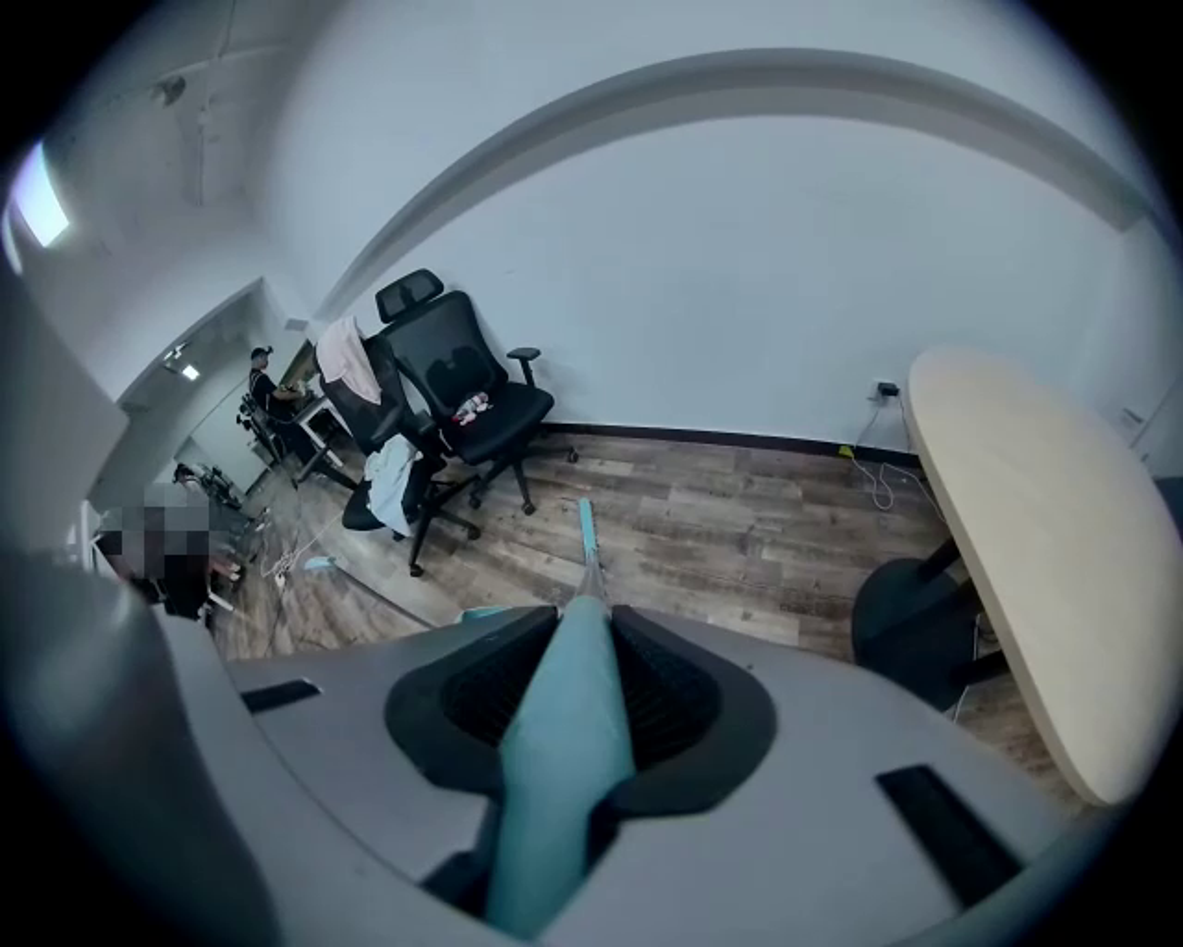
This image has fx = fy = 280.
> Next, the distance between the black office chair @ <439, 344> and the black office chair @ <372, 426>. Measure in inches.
About 22 inches.
